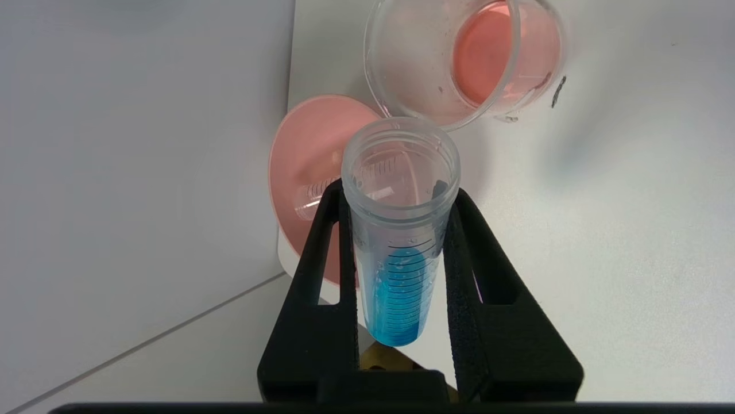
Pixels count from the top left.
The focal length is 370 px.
From the camera's viewpoint, the closer of the tube at (398, 259) and the point at (667, 66) is the tube at (398, 259).
The depth of the point at (250, 335) minus the depth of the point at (545, 133) comes out to 9.4 inches.
The camera sees the point at (320, 348) at a depth of 2.8 inches.
In the real scene, the tube at (398, 259) and the point at (672, 150) are separated by 7.9 inches, point to point.
Seen from the camera, the point at (672, 150) lies at a depth of 8.4 inches.
The camera depth at the point at (262, 153) is 15.3 inches.
